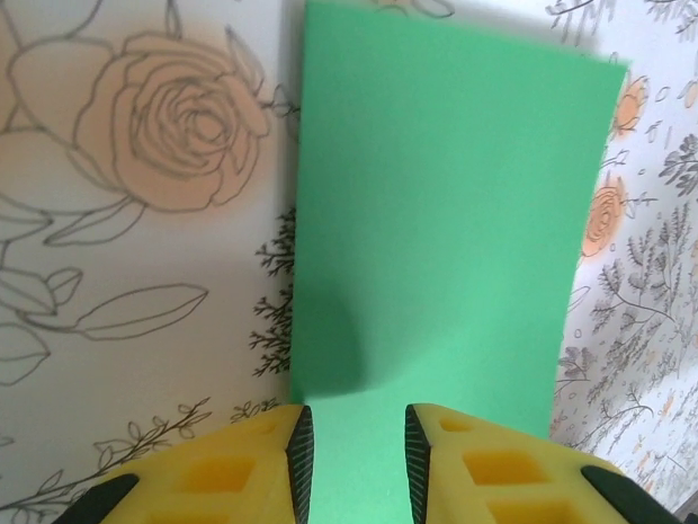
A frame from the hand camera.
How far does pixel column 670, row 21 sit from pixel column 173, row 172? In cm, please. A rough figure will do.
16 cm
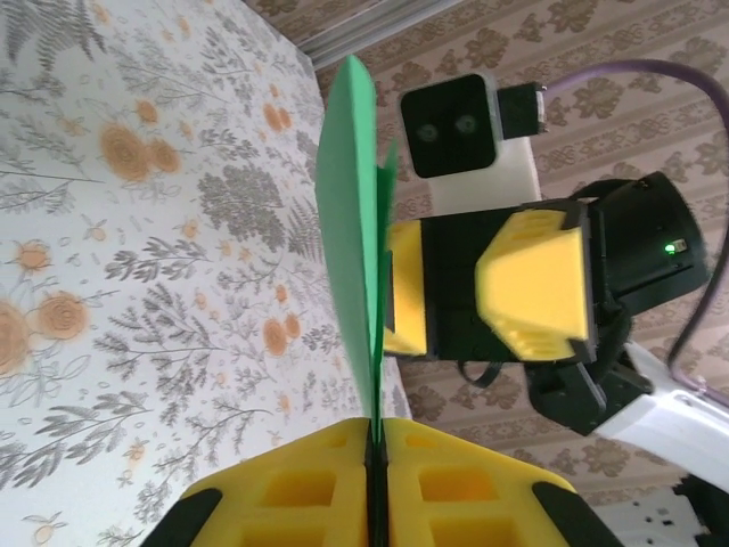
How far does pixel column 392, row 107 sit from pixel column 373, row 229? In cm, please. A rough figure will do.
76 cm
